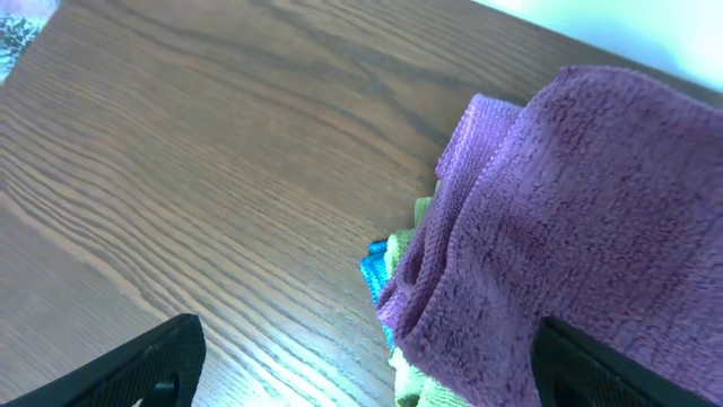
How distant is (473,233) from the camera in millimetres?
140

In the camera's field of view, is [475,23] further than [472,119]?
Yes

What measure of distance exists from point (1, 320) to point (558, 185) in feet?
1.383

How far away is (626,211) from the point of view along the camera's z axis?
0.132 m

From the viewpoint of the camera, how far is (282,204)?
0.294 metres

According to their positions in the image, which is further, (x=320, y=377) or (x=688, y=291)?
(x=320, y=377)

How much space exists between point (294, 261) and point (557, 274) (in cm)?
19.4

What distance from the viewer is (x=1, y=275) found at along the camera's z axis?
1.019ft

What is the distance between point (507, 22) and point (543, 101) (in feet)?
0.684

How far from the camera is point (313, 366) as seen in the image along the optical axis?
265 mm

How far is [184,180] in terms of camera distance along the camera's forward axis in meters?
0.309

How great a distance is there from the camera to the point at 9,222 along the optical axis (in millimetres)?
320

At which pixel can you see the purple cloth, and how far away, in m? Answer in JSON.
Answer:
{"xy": [565, 215], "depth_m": 0.137}

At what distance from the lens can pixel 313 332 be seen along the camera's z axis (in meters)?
0.270

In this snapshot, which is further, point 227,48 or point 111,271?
point 227,48

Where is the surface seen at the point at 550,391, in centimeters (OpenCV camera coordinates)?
(4.4, 4.4, 8.6)

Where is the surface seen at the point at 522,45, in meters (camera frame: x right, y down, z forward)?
(0.129, -0.130, 0.299)

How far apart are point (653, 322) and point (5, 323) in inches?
17.29
